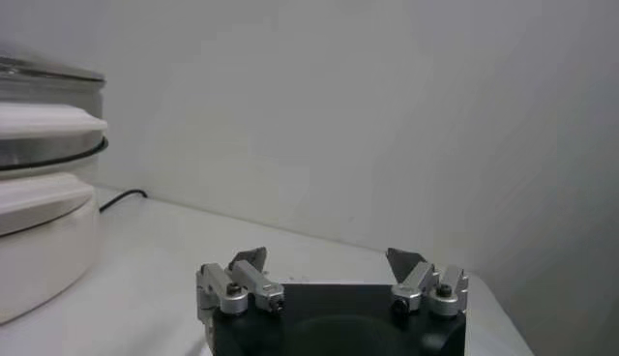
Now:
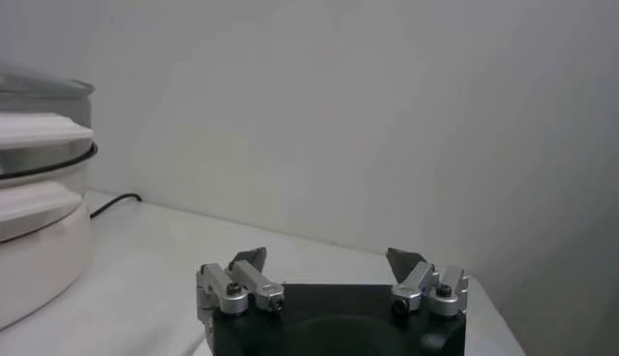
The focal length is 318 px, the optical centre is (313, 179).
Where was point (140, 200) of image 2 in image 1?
[146, 196]
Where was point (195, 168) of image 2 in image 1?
[202, 165]
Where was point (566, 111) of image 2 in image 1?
[572, 112]
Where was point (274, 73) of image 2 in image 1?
[281, 71]
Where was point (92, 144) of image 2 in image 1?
[103, 138]
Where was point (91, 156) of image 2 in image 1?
[102, 149]
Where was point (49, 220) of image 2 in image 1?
[64, 210]
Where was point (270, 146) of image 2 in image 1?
[276, 144]
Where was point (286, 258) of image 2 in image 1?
[292, 255]
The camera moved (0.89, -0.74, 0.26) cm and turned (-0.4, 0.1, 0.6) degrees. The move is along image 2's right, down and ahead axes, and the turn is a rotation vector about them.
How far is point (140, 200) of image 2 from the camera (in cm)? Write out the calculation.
Match in image 1: (146, 196)
Lens distortion: small
With the camera's turn undone = (146, 196) rotated by (0.4, -0.1, -0.6) degrees = (146, 196)
Shift in x = 146 - 140 = 6 px, too small to triangulate
Depth ≈ 61.8 cm
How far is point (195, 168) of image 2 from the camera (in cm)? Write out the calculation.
Match in image 1: (202, 165)
Lens distortion: small
With the camera's turn undone = (202, 165) rotated by (0.4, -0.1, -0.6) degrees = (201, 164)
Shift in x = 201 - 195 = 6 px, too small to triangulate
Depth ≈ 58.4 cm
